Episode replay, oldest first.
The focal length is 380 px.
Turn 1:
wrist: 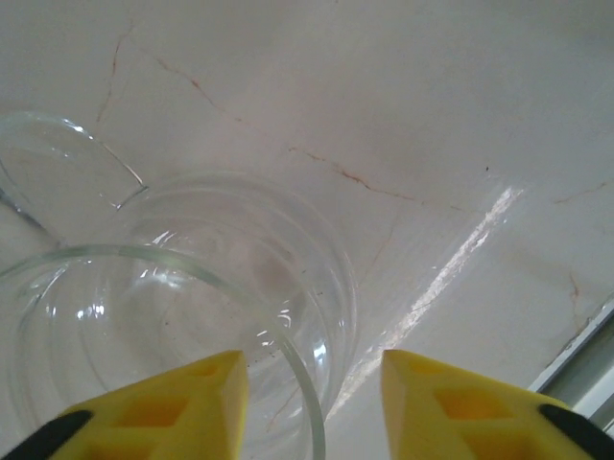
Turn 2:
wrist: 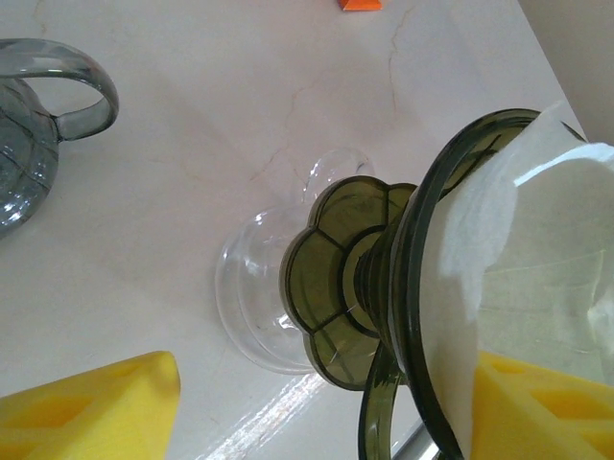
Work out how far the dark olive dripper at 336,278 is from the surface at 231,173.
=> 0.130 m
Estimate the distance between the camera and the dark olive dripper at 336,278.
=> 0.159 m
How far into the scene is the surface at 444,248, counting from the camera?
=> 0.086 m
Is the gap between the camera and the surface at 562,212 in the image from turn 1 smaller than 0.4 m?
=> yes
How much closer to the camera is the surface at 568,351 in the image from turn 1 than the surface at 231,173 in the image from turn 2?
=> 0.093 m
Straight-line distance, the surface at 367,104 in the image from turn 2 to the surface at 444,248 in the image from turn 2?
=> 0.269 m
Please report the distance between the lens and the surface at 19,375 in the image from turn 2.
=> 0.182 m
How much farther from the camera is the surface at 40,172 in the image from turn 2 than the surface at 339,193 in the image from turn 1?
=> 0.024 m
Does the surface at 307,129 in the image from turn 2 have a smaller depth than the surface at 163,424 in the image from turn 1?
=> no
